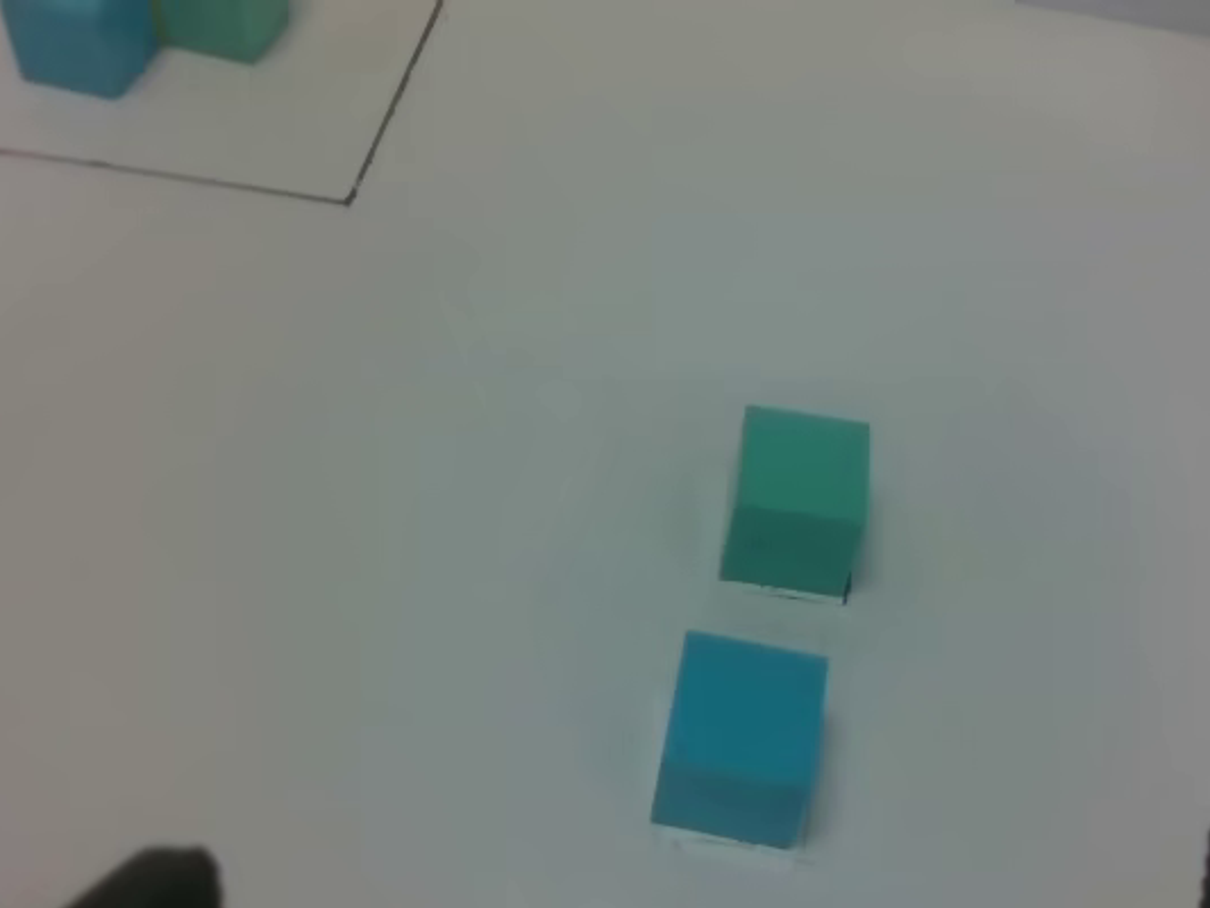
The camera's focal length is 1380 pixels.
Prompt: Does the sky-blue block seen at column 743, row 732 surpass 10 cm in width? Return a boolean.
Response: false

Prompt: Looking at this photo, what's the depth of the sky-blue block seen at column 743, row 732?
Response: 14.2 in.

